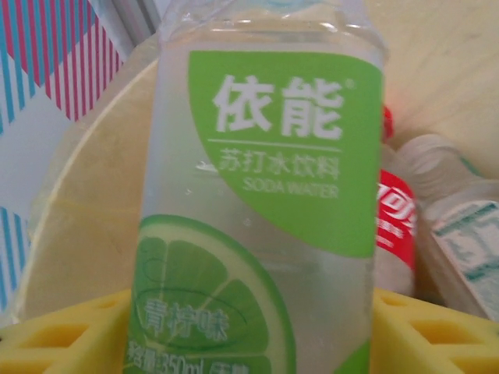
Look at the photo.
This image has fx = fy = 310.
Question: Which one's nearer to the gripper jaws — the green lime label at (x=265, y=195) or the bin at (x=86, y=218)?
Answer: The green lime label

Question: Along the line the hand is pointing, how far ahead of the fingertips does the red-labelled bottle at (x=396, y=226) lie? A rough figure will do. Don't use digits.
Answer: Five centimetres

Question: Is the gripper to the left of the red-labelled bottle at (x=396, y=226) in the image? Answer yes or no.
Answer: Yes

